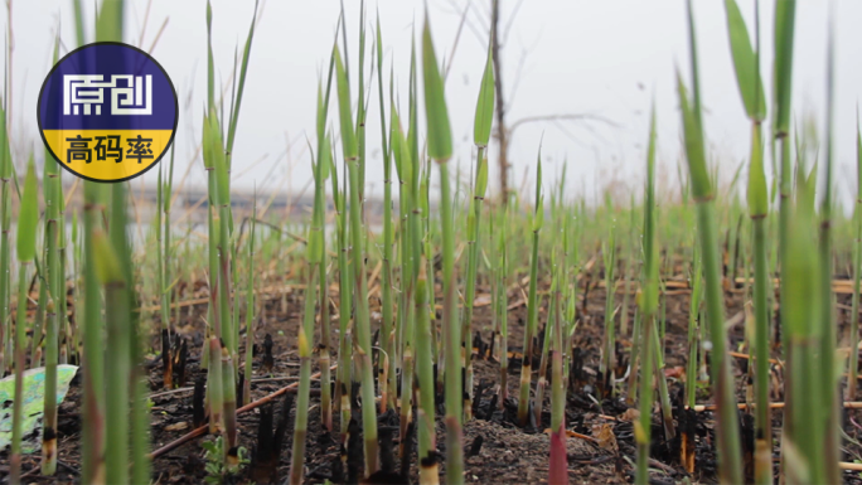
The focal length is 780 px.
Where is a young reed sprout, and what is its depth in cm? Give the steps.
Pixel: (449, 250)
Endpoints: (426, 11), (456, 484)
Size in the image = sqrt((456 - 426)^2 + (484 - 11)^2) = 474 px
Actual size ≈ 32.5 cm
Distance from the camera = focal length * actual size / size in the image = 780 * 32.5 / 474 = 53.5 cm
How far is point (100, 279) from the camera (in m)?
0.423
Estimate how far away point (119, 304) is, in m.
0.427
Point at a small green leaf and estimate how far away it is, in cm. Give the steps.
Pixel: (435, 102)
Endpoints: (426, 13), (442, 161)
Size in the image = sqrt((442 - 426)^2 + (161 - 13)^2) = 149 px
Actual size ≈ 9.9 cm
Distance from the camera = focal length * actual size / size in the image = 780 * 9.9 / 149 = 51.8 cm
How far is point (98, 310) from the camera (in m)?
0.435
